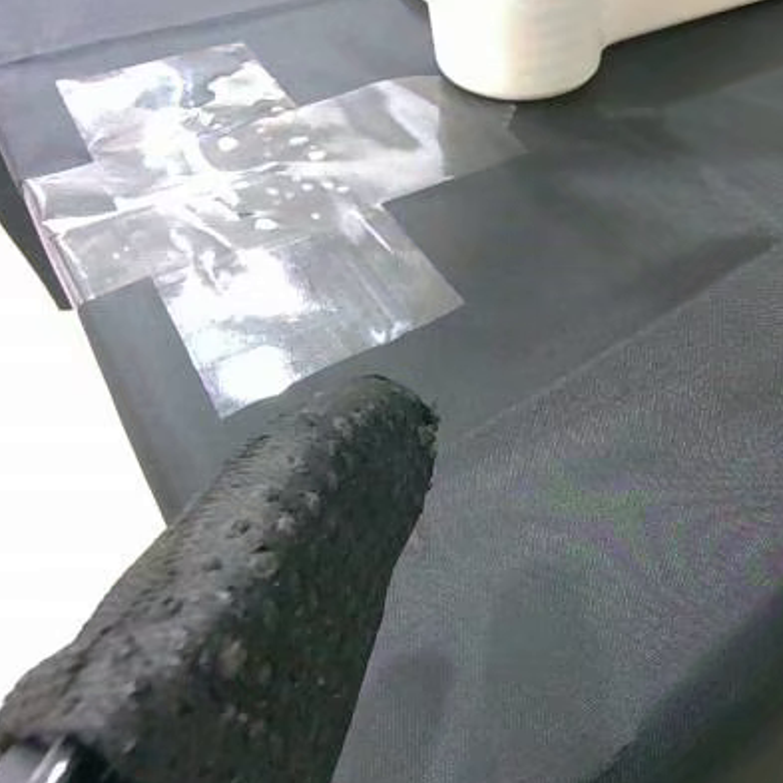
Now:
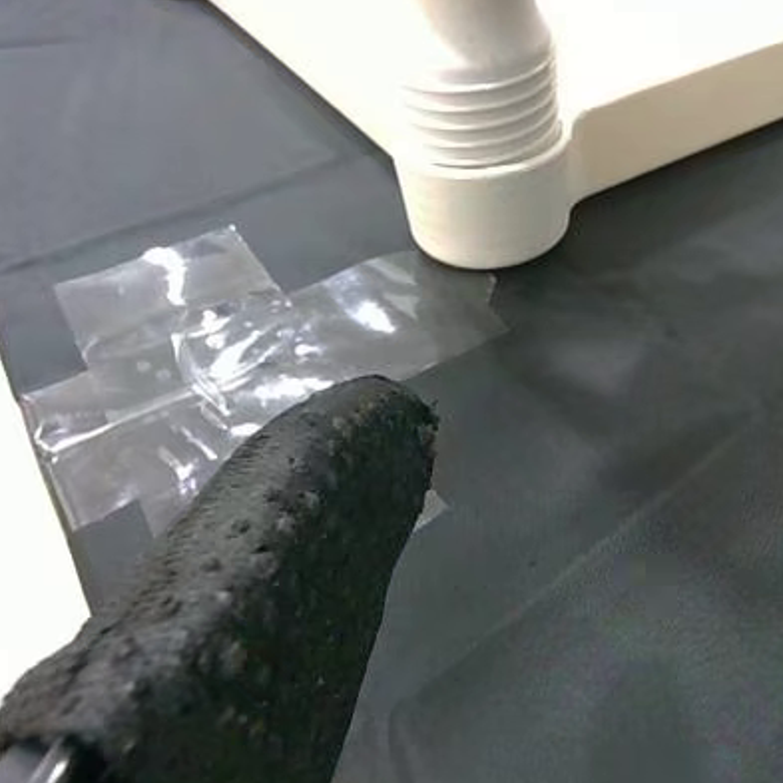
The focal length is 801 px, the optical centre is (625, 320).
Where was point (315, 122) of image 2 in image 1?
out of view
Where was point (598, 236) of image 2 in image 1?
[629, 79]
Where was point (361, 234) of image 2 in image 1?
[376, 56]
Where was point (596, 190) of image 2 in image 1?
[630, 34]
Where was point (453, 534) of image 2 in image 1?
[468, 326]
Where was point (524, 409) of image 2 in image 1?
[543, 221]
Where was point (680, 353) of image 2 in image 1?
[702, 183]
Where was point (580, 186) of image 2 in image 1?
[614, 26]
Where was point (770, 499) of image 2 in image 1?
out of view
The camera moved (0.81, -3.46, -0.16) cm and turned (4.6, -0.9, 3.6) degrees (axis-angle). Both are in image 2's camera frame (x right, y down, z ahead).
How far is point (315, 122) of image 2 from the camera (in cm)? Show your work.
Same point in image 1: out of view, so can't triangulate
Estimated depth ≈ 37.1 cm
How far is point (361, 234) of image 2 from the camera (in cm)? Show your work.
Same point in image 1: (376, 56)
Lens distortion: small
With the camera's turn undone = (376, 56) rotated by (-4.6, 0.9, -3.6) degrees = (381, 142)
Parallax in y = 142 − 234 = -92 px
Pixels from centre = 142 − 320 = -178 px
Depth = (focal length × move down − pixels from centre × move ahead) ÷ parallax = (801 × (-3.46) − (-178) × (-0.16)) ÷ (-92) = (-2771.46 − 28.48) ÷ (-92) = -2799.94 ÷ (-92) = 30.4 cm
